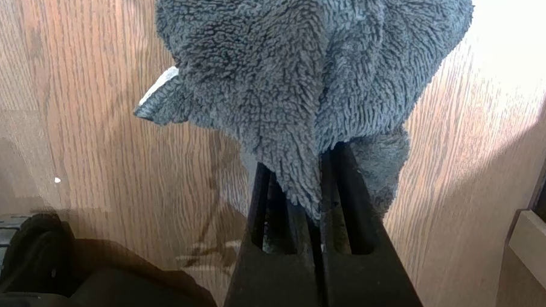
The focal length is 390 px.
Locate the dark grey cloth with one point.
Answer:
(306, 49)

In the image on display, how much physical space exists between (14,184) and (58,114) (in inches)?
5.05

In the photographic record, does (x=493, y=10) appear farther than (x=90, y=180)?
No

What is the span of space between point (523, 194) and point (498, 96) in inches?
6.20

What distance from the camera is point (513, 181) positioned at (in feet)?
1.71

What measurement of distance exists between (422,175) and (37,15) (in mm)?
500

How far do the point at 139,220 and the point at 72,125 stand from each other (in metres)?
0.15

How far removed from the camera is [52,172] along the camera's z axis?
0.50 metres

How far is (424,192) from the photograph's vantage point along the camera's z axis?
522 millimetres

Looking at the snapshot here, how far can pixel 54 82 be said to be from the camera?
1.465 feet

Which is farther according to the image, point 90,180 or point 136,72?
point 90,180

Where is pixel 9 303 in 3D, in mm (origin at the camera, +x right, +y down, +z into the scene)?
(-244, 139, 352)

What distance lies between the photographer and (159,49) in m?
0.43

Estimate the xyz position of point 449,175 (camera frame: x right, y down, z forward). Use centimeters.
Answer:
(23.1, 2.9, 51.4)

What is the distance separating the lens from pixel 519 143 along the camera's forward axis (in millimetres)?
498

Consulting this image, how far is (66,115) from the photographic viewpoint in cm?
46.4

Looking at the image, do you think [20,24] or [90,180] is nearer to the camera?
[20,24]

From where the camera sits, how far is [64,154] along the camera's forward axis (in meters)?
0.49
